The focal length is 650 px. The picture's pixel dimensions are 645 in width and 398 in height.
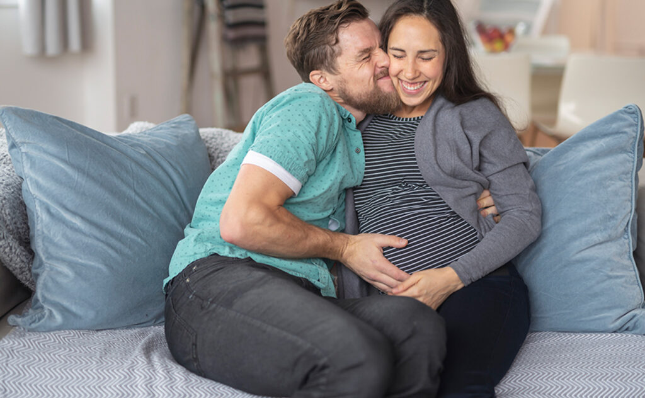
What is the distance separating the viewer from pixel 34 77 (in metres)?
3.21

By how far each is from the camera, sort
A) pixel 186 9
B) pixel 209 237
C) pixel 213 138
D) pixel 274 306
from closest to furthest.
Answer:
pixel 274 306, pixel 209 237, pixel 213 138, pixel 186 9

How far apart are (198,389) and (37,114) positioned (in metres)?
0.67

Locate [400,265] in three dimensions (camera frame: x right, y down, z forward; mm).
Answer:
(168, 144, 1406)

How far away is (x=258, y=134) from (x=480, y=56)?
8.76 ft

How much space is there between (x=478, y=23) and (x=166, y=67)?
6.60 feet

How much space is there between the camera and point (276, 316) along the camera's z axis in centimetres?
107

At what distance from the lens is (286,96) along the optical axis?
4.48 ft

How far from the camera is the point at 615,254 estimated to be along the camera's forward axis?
1.43m

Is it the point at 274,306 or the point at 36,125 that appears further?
the point at 36,125

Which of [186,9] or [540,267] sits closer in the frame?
[540,267]

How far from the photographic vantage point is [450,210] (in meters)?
1.45

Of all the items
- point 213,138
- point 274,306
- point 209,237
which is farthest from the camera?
point 213,138

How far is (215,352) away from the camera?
3.64 ft

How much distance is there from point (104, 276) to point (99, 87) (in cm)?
245

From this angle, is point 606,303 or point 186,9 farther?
point 186,9

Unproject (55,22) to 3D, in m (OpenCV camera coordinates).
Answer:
(-1.27, -0.84, 3.10)

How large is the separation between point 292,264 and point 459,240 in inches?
14.6

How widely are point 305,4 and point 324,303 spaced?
4.59 m

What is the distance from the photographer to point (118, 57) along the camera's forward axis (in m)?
3.53

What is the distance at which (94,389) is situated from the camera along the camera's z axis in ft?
3.70

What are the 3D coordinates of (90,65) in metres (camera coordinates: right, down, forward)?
(-1.26, -0.73, 3.52)

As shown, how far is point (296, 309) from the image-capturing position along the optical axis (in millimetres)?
1072
